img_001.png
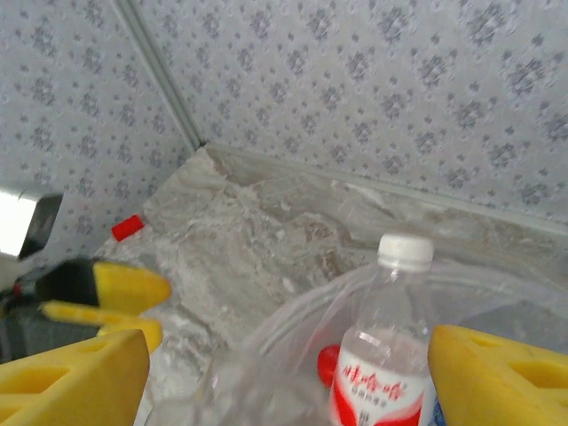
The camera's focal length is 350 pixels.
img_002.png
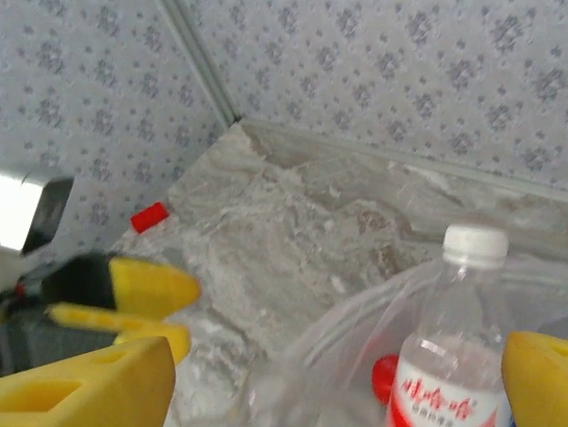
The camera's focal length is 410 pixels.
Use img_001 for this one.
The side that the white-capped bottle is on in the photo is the right.
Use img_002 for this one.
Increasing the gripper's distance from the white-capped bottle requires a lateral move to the left.
